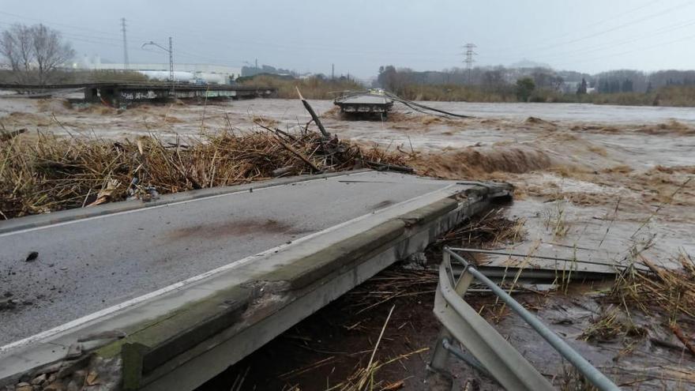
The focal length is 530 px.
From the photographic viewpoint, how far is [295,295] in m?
3.03

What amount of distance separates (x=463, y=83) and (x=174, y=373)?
6972 centimetres

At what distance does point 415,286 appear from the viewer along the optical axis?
4.82 m

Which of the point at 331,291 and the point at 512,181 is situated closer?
the point at 331,291

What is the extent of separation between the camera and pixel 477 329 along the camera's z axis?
2.28 m

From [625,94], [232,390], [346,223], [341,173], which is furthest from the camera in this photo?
[625,94]

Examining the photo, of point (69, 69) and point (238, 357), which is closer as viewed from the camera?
point (238, 357)

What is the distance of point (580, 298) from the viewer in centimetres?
480

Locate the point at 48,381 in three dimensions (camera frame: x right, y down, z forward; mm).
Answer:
(-1075, 670, 1907)

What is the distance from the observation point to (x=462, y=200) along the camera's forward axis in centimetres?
629

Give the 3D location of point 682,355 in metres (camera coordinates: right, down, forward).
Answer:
(2.32, 1.10, 3.67)

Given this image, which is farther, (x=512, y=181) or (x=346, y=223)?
(x=512, y=181)

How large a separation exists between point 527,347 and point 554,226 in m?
4.10

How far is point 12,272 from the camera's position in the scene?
3.23 meters

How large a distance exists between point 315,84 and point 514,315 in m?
55.8

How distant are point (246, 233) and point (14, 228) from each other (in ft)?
6.15

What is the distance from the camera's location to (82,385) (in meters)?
1.96

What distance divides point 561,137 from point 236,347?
18756 millimetres

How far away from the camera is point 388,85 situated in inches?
2436

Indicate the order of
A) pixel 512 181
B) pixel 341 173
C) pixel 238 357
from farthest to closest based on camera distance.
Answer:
1. pixel 512 181
2. pixel 341 173
3. pixel 238 357

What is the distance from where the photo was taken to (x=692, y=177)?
12.3 meters

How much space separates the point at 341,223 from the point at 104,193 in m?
2.77

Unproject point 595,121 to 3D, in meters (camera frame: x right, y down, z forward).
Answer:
(13.58, -4.07, 29.08)
